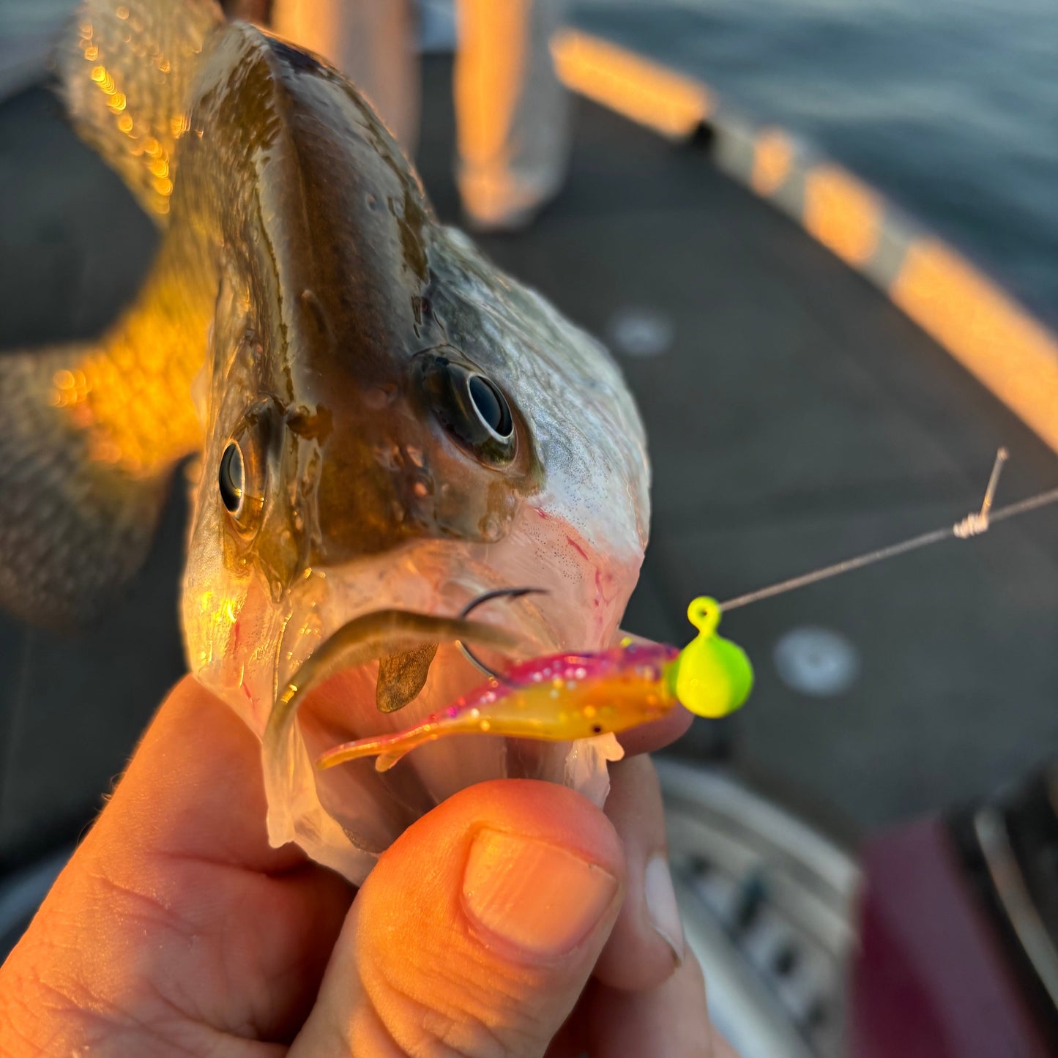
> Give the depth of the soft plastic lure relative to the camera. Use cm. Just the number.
12.8
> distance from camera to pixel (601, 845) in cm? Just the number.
15.6
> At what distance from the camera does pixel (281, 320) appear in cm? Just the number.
14.4
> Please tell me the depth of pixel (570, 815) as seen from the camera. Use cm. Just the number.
15.5
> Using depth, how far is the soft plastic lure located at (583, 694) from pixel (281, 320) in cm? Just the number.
5.6
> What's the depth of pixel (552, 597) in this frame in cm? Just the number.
13.6
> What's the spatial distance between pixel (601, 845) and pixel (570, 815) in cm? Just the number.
0.6
